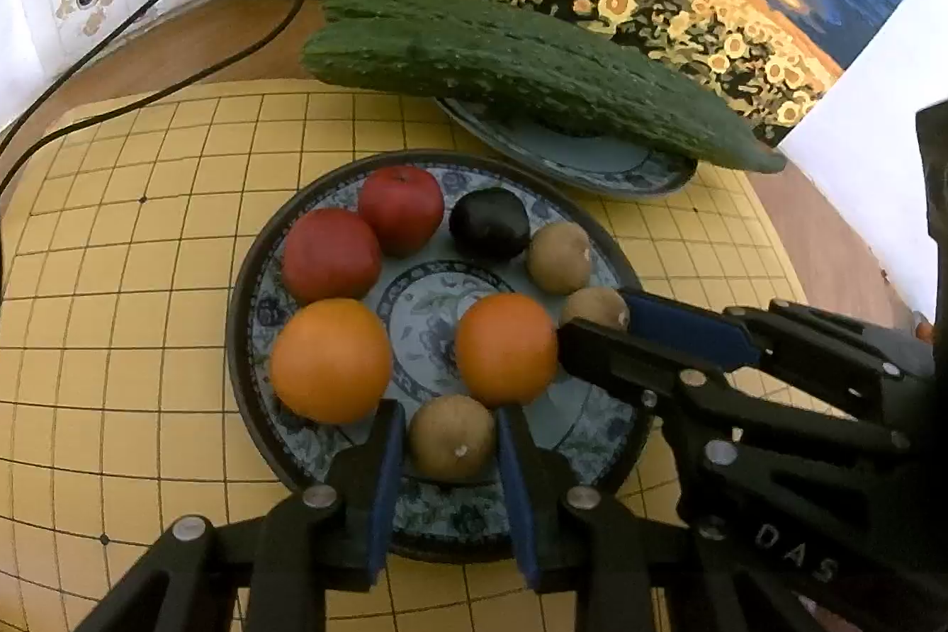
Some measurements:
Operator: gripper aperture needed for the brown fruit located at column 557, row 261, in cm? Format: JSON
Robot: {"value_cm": 2.3}
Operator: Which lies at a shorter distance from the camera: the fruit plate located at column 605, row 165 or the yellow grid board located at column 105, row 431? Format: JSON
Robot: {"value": "yellow grid board"}
